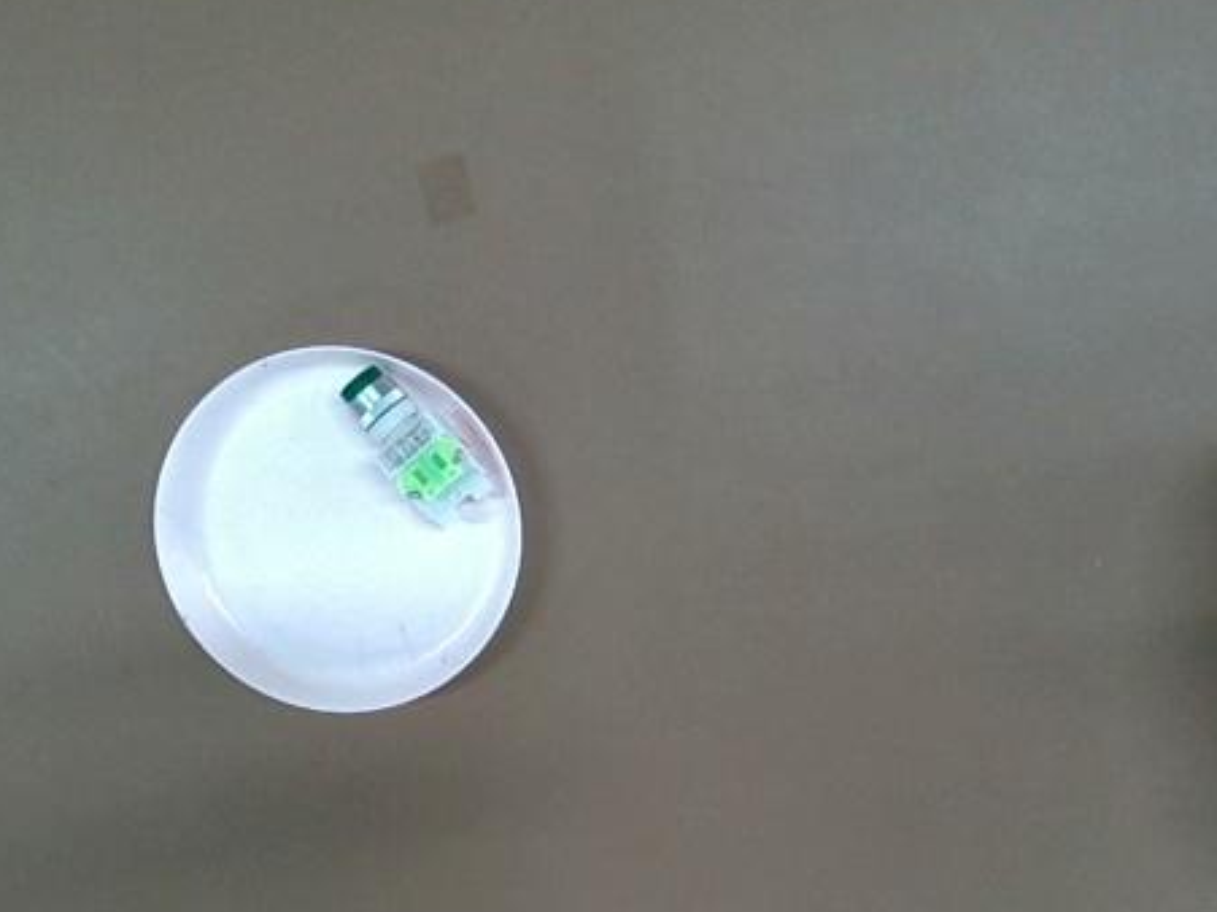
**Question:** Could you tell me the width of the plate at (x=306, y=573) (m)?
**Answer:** Around 0.187 m, I'd say.

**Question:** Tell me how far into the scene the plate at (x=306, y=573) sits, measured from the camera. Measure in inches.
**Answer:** 21.4 in, roughly.

